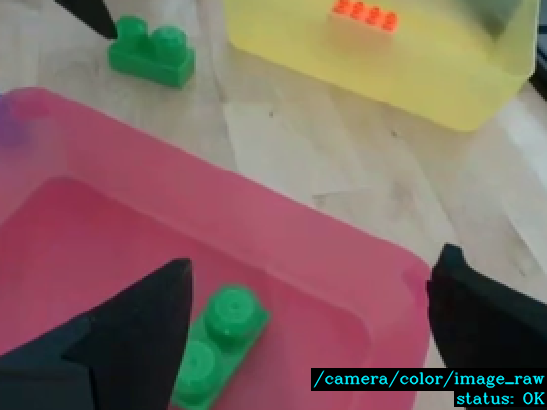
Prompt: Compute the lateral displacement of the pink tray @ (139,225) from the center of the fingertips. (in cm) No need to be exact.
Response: left: 9 cm

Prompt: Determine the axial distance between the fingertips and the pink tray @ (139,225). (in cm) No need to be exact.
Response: roughly 16 cm

